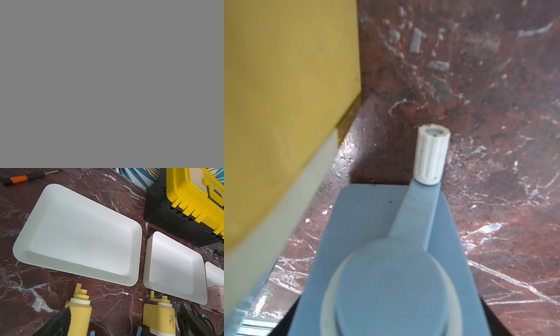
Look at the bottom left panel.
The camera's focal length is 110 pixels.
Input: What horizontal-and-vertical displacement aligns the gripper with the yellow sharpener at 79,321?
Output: left 7.1 centimeters, then down 8.8 centimeters
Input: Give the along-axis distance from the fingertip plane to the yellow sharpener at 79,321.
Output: 4.7 centimeters
